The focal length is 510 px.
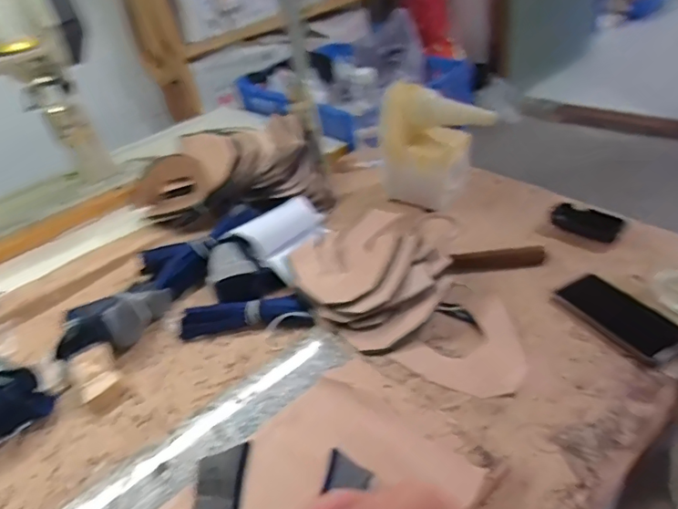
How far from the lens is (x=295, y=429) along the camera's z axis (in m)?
0.567

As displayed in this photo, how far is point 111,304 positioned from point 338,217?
40.2 cm

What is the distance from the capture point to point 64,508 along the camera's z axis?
1.742ft

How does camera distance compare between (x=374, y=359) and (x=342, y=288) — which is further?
(x=342, y=288)

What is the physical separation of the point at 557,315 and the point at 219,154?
0.627 m

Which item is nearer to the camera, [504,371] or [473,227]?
[504,371]

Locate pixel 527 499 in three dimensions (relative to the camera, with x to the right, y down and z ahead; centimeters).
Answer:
(18.0, 23.4, 48.7)

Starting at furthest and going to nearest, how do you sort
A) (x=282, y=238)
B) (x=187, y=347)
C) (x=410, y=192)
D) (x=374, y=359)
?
(x=410, y=192) → (x=282, y=238) → (x=187, y=347) → (x=374, y=359)

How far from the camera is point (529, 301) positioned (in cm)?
68.4

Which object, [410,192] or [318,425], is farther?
[410,192]

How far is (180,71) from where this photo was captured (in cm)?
224.7

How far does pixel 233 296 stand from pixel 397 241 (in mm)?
274

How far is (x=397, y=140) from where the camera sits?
2.868 feet

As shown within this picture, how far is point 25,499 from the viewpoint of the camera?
0.561 meters

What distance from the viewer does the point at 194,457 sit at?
1.817 ft

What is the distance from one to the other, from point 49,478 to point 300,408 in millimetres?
297

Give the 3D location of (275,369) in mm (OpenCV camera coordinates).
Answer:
(-77, 140, 618)

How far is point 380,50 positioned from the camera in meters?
1.474

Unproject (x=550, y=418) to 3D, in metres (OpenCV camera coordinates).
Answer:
(0.231, 0.178, 0.553)

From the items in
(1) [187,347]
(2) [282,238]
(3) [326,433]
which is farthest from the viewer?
(2) [282,238]

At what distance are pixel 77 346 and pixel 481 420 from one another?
0.559 m

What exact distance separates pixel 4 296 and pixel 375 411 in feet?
2.163

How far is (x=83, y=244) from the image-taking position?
0.957m
